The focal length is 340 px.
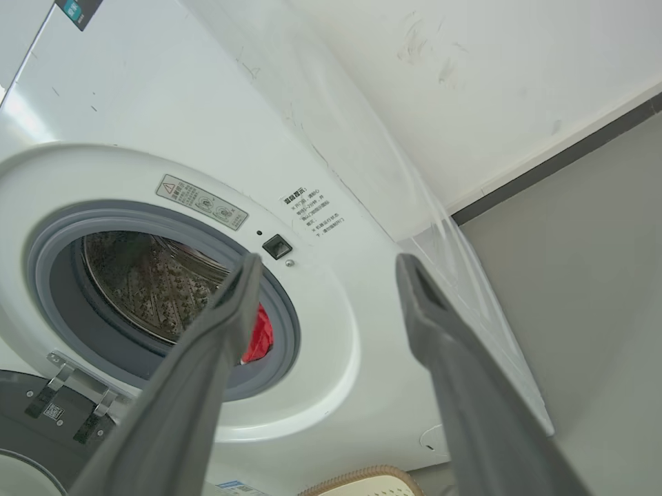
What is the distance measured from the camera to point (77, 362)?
0.494 meters

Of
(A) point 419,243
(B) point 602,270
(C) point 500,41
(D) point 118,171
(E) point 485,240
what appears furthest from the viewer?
(E) point 485,240

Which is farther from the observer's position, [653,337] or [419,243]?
[653,337]

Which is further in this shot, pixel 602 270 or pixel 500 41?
pixel 500 41

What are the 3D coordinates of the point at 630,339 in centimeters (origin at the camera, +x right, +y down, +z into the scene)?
(45.7, 14.1, 50.8)

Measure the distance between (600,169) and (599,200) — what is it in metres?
0.106

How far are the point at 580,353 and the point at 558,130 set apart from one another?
53.9 cm

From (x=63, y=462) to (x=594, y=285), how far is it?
89.4 centimetres

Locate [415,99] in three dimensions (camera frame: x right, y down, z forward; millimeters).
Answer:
(199, -352, 793)

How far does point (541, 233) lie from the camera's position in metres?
0.762

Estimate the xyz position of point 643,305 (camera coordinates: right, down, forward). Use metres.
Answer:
(0.495, 0.091, 0.526)

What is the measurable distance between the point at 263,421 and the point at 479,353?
0.550 m

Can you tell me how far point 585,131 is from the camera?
2.581 feet

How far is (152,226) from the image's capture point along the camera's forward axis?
333mm

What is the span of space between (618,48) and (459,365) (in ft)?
3.144

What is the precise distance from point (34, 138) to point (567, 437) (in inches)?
28.53

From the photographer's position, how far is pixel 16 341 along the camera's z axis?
46.3 centimetres

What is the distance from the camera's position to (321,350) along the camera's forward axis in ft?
1.411

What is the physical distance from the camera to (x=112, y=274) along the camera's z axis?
21.87 inches

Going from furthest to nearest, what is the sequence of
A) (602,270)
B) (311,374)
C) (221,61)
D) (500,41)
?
(500,41)
(602,270)
(311,374)
(221,61)

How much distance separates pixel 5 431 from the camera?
16.43 inches

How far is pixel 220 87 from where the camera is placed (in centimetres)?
23.7

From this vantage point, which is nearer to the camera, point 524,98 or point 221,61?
point 221,61
